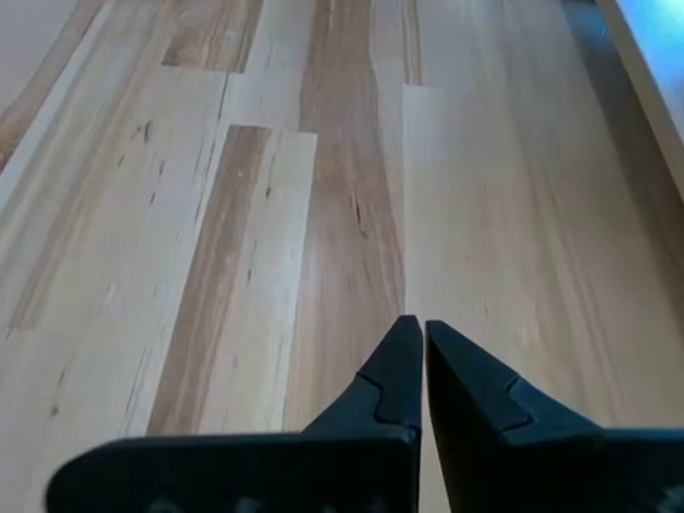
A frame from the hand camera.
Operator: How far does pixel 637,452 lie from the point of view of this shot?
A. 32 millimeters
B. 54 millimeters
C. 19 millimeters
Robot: A
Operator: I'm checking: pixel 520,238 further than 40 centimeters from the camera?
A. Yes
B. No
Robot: B
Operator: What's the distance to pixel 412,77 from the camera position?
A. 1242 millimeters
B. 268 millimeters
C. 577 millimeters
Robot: B
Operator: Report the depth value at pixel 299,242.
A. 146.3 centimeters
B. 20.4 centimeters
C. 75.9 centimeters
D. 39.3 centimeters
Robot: B
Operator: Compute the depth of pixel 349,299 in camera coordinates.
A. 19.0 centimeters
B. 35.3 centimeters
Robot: A
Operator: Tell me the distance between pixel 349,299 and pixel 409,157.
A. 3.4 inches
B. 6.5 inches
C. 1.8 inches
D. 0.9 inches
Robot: A
